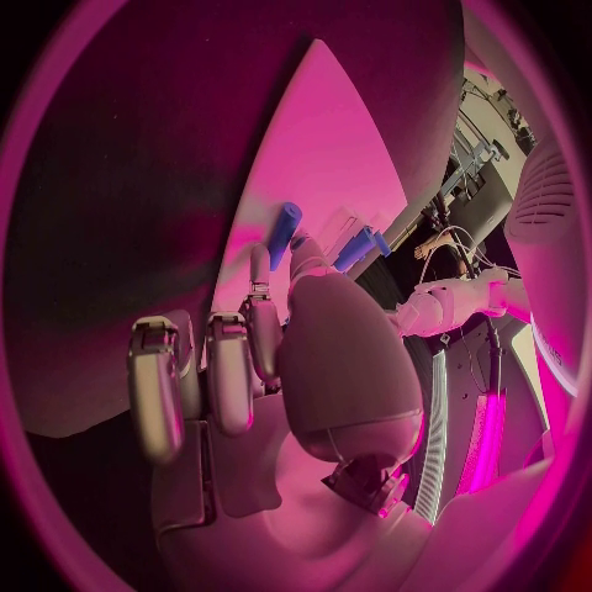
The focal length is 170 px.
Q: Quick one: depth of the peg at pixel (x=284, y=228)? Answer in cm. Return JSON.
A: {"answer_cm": 11.2}
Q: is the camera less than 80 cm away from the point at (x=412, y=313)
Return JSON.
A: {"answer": true}
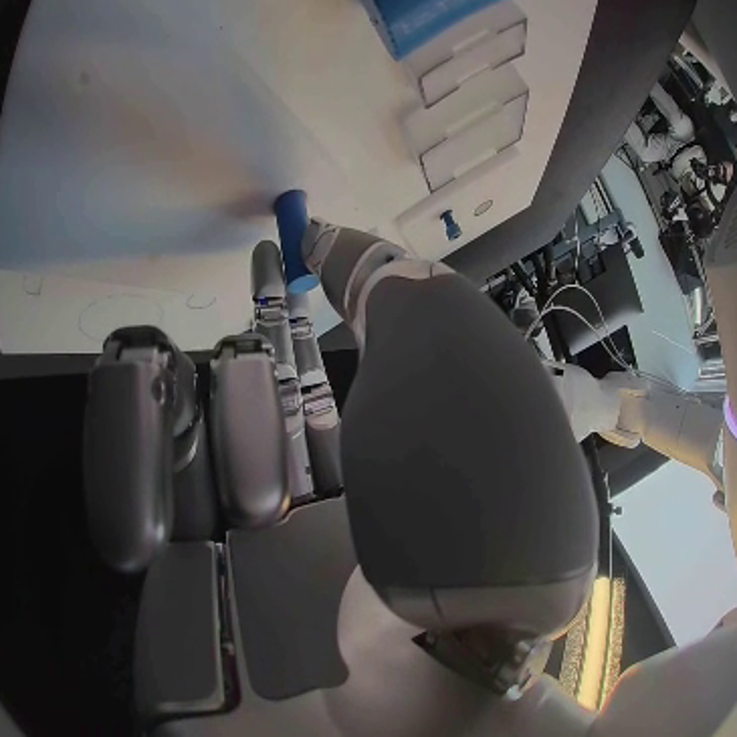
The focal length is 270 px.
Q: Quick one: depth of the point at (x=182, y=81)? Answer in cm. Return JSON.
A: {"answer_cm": 5.5}
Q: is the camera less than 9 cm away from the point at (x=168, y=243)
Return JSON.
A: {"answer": false}
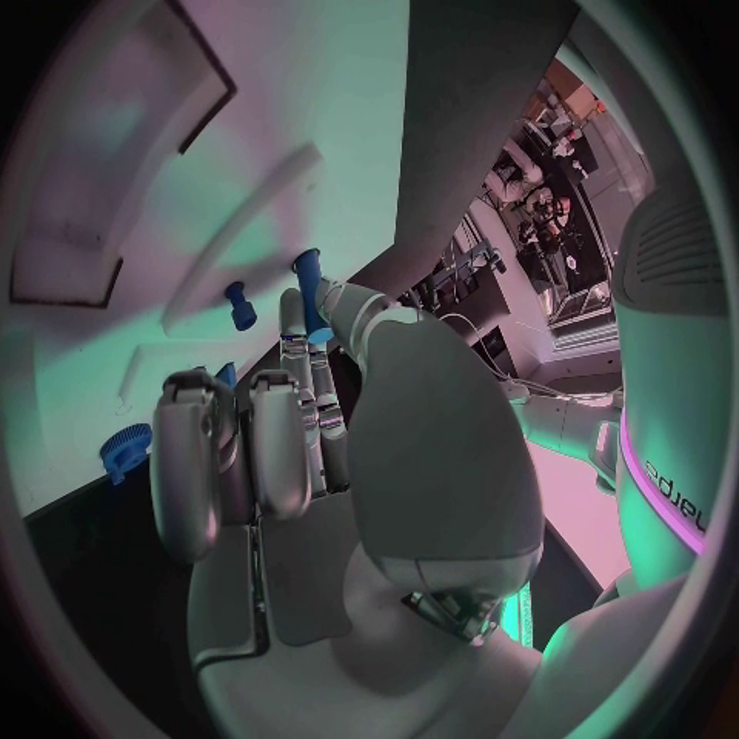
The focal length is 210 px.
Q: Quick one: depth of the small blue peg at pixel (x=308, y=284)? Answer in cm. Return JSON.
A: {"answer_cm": 12.3}
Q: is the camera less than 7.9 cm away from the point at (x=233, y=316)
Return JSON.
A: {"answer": false}
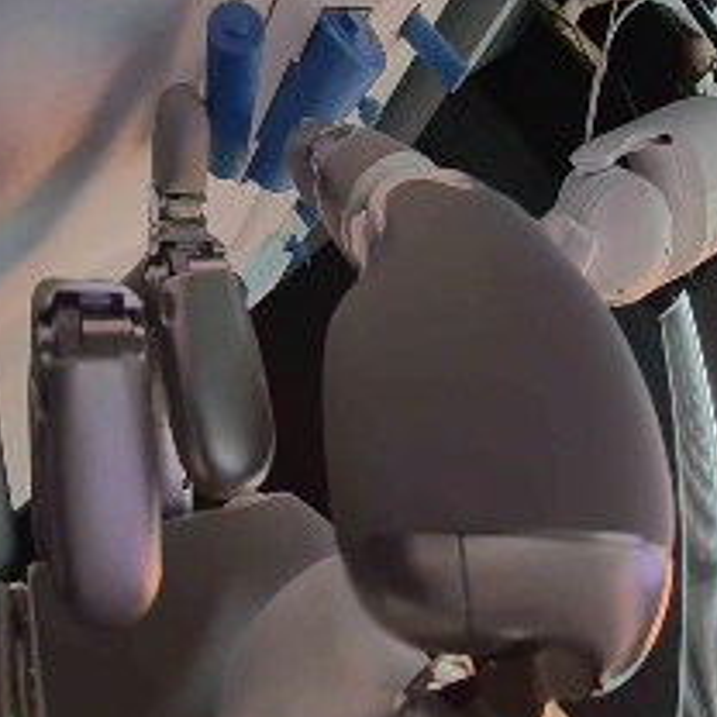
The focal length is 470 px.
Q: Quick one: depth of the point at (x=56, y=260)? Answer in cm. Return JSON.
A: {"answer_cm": 12.7}
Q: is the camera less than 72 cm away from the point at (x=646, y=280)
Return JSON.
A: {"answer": true}
